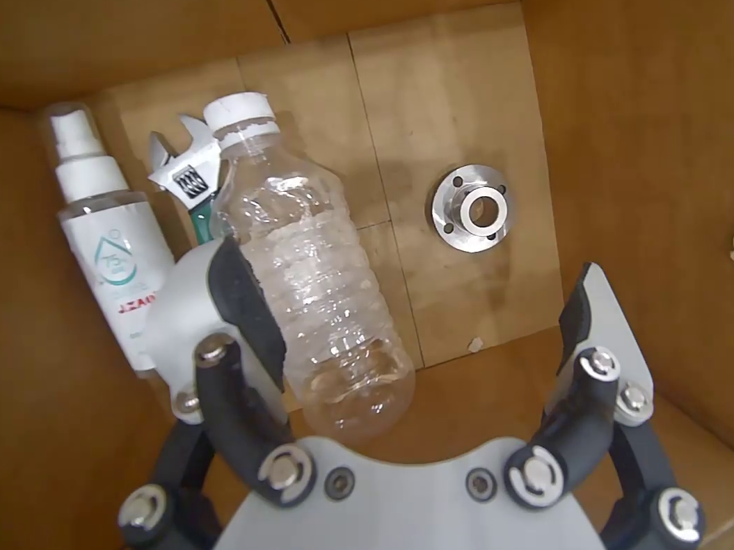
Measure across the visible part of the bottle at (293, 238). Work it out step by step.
Real span ≈ 18.9 cm
Opposite edges: (227, 96), (383, 431)
Span in the image = sqrt((383 - 227)^2 + (431 - 96)^2) = 370 px
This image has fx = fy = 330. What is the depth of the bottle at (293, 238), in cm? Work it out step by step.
Distance from the camera = focal length * real span / span in the image = 330 * 18.9 / 370 = 16.9 cm
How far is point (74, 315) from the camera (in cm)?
15.7
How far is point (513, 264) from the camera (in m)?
0.24
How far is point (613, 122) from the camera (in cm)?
16.2
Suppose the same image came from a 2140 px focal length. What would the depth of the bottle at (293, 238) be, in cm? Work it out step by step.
Distance from the camera = focal length * real span / span in the image = 2140 * 18.9 / 370 = 109.3 cm
